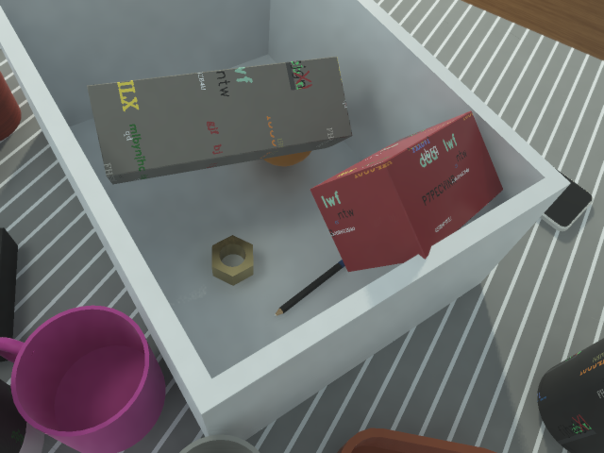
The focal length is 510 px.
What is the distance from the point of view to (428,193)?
0.343 metres

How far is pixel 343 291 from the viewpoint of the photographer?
1.626 ft

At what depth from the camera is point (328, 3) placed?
503 mm

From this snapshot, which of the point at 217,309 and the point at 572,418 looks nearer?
the point at 572,418

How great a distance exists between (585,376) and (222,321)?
0.986ft

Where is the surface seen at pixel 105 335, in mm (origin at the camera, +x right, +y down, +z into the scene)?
(-163, 90, 424)

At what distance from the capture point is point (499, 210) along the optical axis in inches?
13.95

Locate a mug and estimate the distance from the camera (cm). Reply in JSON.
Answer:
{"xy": [87, 379], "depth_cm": 43.0}

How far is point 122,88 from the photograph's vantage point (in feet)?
1.320

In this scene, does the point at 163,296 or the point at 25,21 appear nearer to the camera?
the point at 163,296

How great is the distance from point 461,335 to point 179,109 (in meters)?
0.327

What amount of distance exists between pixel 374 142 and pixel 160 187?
0.230 m

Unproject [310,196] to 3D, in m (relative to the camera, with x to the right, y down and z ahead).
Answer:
(0.009, -0.032, 0.550)

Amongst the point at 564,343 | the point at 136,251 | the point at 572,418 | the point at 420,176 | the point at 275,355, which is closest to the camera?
the point at 275,355

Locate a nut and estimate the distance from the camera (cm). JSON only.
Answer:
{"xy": [230, 248], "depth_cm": 49.5}

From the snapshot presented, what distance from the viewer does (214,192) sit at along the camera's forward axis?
54.2cm

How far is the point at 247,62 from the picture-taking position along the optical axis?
2.134 feet

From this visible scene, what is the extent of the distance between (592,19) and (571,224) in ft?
6.532

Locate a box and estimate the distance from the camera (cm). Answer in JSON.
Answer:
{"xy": [409, 194], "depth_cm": 32.9}

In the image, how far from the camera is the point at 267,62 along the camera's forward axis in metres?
0.654
